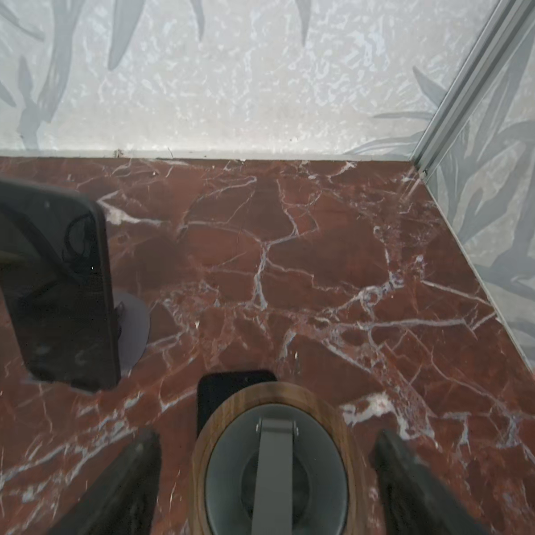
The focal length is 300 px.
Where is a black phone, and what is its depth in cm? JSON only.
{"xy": [41, 224], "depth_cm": 17.0}
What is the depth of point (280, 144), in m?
0.478
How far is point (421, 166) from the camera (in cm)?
50.5
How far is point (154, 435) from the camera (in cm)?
9.1
